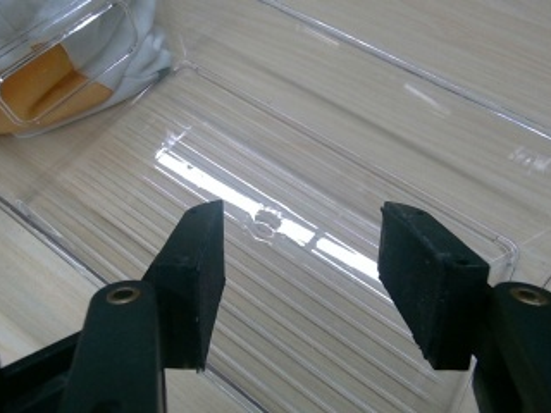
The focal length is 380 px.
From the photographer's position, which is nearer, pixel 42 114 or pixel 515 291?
pixel 515 291

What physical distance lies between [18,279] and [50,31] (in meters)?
0.129

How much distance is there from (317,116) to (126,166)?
5.11 inches

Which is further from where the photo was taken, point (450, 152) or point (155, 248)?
point (450, 152)

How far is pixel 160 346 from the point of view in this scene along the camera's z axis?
0.202 feet

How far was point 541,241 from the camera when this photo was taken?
0.221m

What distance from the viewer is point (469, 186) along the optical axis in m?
0.236

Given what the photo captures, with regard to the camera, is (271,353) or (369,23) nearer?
(271,353)

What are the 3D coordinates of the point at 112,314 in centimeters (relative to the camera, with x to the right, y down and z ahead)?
(-2.8, 1.8, 6.3)

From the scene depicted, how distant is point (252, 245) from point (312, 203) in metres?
0.045

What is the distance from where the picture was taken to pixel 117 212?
8.54 inches

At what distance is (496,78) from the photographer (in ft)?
0.929

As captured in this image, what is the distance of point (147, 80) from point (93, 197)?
92 millimetres

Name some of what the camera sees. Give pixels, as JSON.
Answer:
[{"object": "clear plastic tray", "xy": [460, 112]}]

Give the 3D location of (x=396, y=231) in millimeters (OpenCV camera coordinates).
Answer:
(30, 6, 92)

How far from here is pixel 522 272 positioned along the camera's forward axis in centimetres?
21.1

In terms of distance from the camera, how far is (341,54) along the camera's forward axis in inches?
11.32

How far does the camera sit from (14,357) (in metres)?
0.178
